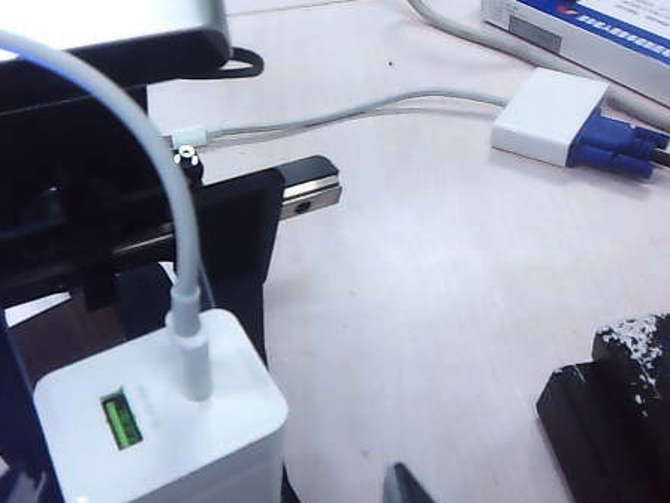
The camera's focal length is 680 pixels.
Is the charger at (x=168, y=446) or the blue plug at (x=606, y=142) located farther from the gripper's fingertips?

blue plug

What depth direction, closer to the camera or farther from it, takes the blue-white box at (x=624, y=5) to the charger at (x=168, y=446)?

closer

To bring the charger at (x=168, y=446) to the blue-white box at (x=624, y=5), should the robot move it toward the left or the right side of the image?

right

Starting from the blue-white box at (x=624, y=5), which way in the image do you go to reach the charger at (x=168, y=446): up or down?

down

